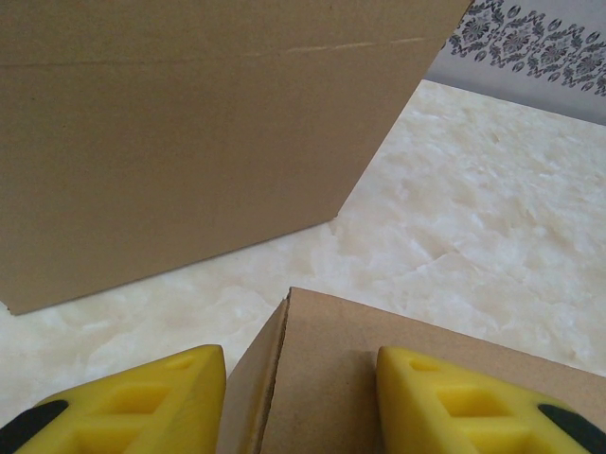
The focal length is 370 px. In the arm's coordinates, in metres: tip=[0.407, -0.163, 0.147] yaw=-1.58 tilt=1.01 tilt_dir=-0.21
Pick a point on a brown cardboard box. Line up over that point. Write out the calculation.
Brown cardboard box: at (299, 396)
Going straight down, the gripper lands at: (300, 366)
Offset right in the image: about -0.001 m
Offset up in the image: about -0.008 m
Image right, in the arm's axes = (cos(yaw), sin(yaw)) = (cos(-1.58), sin(-1.58)) = (-0.009, -1.000)
Image up, in the arm's axes = (-sin(yaw), cos(yaw)) = (1.000, -0.009)
Move = offset right * image right + offset up * image up = -0.001 * (-0.009, -1.000) + (-0.008) * (1.000, -0.009) = (-0.008, 0.001) m
Target = tip + move = (0.407, -0.163) + (-0.008, 0.001) = (0.399, -0.162) m
Distance to move = sqrt((-0.008)^2 + 0.001^2) = 0.008 m
Lined up before the move (within 0.02 m)? 0.008 < 0.02, so yes
